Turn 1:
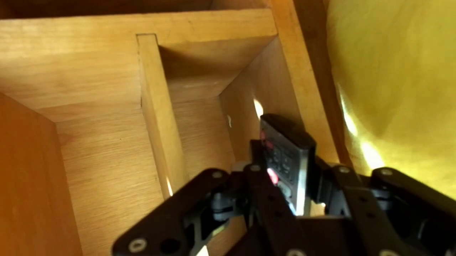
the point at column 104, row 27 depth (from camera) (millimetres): 130
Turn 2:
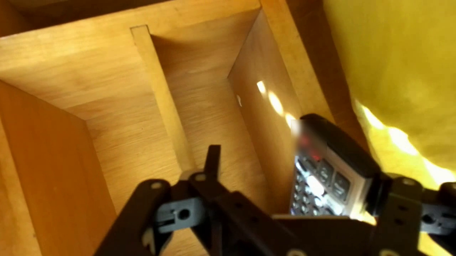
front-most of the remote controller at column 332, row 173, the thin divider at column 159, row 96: remote controller
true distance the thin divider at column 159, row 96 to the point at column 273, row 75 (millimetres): 84
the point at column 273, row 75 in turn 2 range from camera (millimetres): 189
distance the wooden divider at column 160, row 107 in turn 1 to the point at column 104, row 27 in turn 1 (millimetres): 48
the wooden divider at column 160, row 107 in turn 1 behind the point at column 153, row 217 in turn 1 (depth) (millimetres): 41
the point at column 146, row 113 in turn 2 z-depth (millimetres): 286
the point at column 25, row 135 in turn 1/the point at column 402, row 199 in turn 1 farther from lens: point at column 25, row 135 in turn 1
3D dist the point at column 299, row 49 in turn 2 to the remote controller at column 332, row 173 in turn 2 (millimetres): 85
